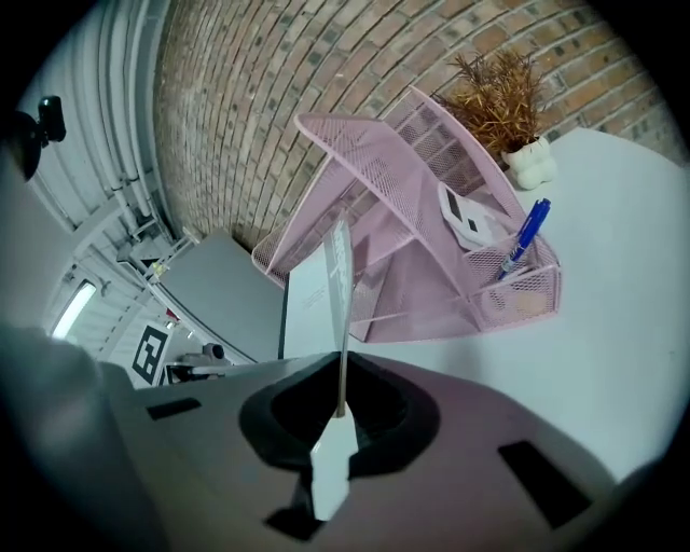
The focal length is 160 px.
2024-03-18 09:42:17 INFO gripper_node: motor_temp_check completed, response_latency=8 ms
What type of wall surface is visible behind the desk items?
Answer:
A brick wall
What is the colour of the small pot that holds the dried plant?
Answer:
The pot is white.
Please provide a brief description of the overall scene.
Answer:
A wide-angle view shows a pink mesh organizer on a white tabletop, holding a pen and a white device with buttons. A brown, dried-looking plant in a pot stands nearby in front of a brick wall. Part of the gripper is visible in the foreground, and other equipment appears in the background on the left.
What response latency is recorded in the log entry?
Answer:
8 ms
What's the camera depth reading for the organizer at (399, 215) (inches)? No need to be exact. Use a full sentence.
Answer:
The organizer at (399, 215) has a depth from the camera of 4 inches.
